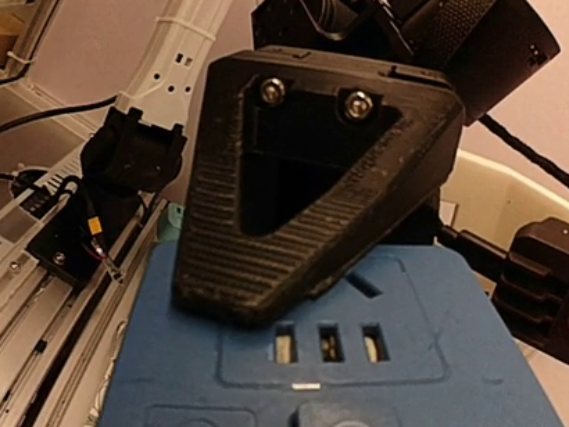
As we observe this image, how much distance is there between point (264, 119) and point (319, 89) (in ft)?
0.05

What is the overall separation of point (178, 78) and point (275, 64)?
0.33 m

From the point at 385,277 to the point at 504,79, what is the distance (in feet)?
0.47

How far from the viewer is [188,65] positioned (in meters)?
0.42

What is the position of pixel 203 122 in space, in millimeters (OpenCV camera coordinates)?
(-18, -20, 101)

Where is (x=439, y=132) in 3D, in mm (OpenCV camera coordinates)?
(33, -18, 97)

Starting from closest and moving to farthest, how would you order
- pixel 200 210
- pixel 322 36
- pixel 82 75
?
pixel 200 210
pixel 322 36
pixel 82 75

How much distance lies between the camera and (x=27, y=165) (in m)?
0.50

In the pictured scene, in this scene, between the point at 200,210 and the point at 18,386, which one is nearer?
the point at 200,210

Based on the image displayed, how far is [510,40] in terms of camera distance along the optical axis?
0.17 meters

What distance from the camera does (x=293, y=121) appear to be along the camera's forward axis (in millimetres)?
111

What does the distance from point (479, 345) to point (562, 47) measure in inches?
27.76

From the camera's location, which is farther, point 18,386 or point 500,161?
point 500,161

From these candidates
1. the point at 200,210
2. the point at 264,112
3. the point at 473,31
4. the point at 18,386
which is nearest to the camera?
the point at 200,210

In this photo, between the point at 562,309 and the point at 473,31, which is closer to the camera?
the point at 562,309

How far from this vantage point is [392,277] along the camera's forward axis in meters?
0.08

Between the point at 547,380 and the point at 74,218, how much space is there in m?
0.83

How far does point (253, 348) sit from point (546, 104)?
2.363 ft

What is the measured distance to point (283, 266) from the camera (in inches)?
2.72

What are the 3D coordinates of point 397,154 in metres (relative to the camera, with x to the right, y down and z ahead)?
(0.022, -0.012, 0.091)

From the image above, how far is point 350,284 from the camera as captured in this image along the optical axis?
7.4 centimetres

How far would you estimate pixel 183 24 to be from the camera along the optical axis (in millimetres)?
401

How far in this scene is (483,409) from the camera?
52 millimetres
